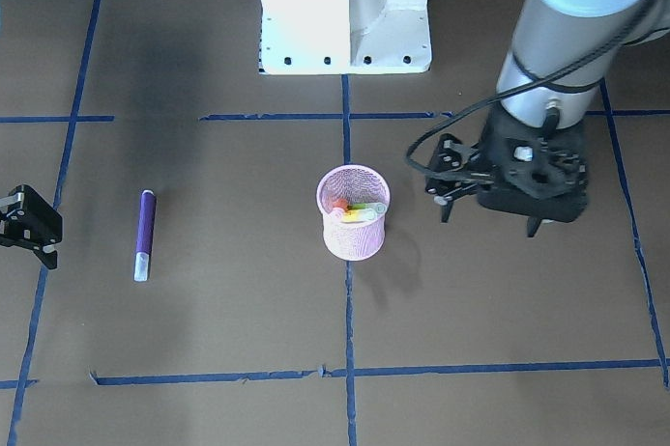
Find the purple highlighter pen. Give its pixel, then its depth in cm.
(145, 243), 88.1 cm
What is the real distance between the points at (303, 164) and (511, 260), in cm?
32.8
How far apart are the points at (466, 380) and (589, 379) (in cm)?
15.6
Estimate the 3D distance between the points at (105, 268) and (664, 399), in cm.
74.0
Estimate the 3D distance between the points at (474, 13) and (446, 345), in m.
0.577
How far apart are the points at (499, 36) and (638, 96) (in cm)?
23.9
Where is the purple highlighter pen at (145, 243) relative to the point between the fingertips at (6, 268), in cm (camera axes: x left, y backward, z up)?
-6.0, -21.2, 4.1
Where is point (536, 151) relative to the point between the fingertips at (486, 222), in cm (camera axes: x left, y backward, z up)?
-2.1, 14.6, 4.4
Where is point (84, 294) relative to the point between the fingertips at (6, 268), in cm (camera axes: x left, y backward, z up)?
0.9, -18.8, -2.7
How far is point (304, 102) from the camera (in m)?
1.003
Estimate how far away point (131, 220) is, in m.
0.907
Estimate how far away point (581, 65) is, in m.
0.480
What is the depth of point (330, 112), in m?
1.000
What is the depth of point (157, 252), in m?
0.887
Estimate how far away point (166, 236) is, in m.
0.898
